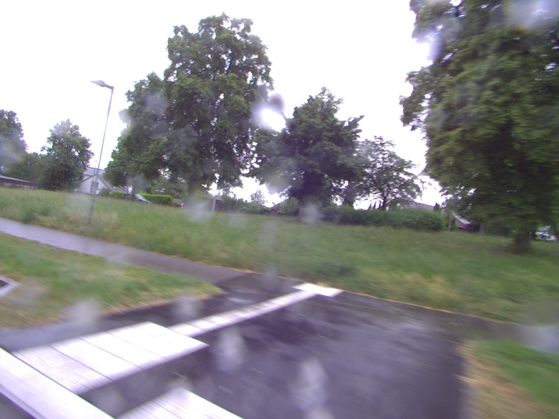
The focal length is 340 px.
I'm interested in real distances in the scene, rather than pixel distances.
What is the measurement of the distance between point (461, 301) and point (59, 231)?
1244cm

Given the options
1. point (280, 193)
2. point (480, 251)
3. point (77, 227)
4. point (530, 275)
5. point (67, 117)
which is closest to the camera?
point (530, 275)

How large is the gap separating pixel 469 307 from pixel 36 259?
28.5 feet

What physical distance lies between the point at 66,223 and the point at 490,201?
16.0 meters

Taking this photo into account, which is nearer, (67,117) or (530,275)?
(530,275)

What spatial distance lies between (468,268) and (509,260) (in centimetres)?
299

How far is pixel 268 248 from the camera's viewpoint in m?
9.51

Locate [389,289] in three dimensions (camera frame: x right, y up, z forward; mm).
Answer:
(2529, -1779, 7899)

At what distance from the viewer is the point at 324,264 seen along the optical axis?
28.6ft

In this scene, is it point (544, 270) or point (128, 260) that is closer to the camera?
point (128, 260)

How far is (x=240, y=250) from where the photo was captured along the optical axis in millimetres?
9644

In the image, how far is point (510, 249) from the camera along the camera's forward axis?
43.1 feet

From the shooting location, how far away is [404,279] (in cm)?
840

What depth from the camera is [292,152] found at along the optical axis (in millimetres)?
20625

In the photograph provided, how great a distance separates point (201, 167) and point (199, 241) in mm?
16409

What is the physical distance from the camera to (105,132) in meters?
12.3

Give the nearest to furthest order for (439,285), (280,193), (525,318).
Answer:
1. (525,318)
2. (439,285)
3. (280,193)

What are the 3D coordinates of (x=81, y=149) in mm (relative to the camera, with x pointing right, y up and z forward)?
(-25853, 7542, 45243)

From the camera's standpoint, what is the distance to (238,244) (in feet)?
34.5

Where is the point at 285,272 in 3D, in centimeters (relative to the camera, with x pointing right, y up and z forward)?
(14, -155, 883)

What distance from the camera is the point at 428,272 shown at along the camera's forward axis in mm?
8788

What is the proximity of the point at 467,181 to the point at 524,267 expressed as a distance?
3.50 m
